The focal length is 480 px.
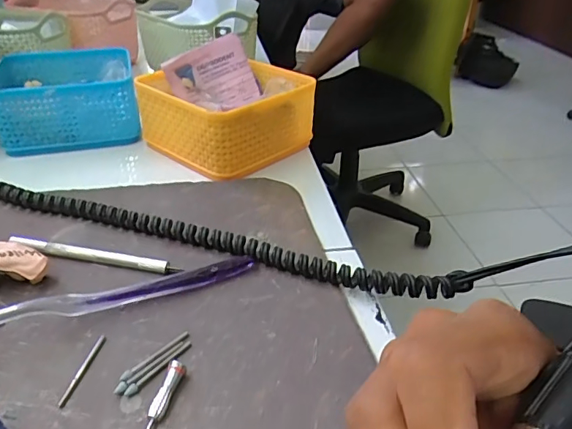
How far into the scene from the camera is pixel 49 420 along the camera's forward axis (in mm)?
219

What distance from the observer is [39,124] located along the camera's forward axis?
0.439 metres

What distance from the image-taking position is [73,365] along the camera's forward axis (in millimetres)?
247

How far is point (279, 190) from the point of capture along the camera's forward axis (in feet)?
1.315

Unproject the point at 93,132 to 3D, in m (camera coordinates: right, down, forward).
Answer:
(-0.184, -0.079, 0.459)

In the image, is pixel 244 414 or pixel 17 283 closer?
pixel 244 414

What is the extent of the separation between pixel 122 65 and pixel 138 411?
414mm

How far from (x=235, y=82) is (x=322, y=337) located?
308 mm

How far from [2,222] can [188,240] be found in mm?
144

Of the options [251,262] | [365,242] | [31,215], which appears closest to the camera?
[251,262]

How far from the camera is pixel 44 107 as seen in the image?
1.422 ft

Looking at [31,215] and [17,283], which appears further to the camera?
[31,215]

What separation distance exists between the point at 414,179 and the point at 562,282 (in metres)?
0.875

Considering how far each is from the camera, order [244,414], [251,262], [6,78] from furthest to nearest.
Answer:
[6,78] > [251,262] > [244,414]

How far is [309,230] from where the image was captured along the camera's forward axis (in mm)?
356

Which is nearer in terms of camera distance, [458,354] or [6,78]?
[458,354]

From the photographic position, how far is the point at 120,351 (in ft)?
0.837

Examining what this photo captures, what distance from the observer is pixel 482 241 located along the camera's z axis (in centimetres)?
183.2

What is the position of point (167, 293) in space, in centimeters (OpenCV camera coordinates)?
(-7.2, 4.7, 29.0)

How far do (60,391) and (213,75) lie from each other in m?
0.335

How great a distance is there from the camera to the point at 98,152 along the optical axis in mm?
470

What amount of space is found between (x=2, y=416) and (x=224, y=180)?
0.782 feet

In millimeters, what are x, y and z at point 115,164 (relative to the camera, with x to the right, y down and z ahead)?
(-173, -51, 487)
